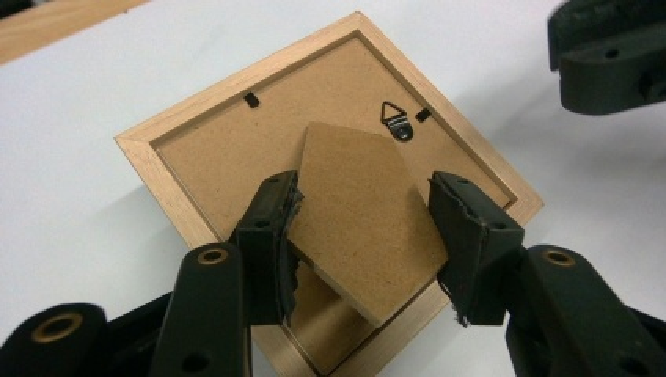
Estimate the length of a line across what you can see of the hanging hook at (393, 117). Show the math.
True span ≈ 1.8 cm
Endpoints: (382, 106), (412, 136)
Span in the image = √((412 − 382)² + (136 − 106)²) = 42 px
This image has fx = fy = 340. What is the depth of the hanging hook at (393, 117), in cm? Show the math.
Depth = focal length × true span ÷ span in the image = 340 × 1.8 ÷ 42 = 14.6 cm
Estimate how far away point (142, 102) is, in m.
0.206
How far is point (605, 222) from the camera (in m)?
0.165
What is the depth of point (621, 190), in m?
0.174
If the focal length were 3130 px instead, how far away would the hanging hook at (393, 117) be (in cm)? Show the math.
Depth = focal length × true span ÷ span in the image = 3130 × 1.8 ÷ 42 = 134.1 cm
